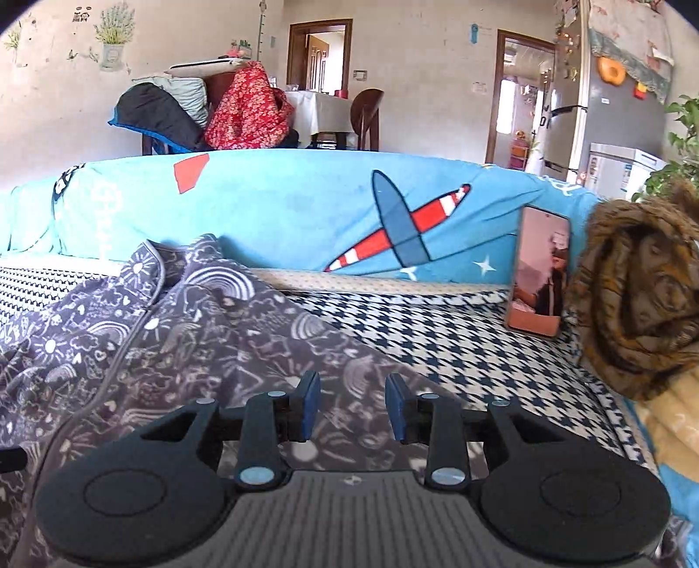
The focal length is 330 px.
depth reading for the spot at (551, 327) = 343 millimeters
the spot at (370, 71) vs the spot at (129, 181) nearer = the spot at (129, 181)
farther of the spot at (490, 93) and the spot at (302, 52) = the spot at (302, 52)
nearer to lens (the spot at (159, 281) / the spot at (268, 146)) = the spot at (159, 281)
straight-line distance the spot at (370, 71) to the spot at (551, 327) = 3918 millimeters
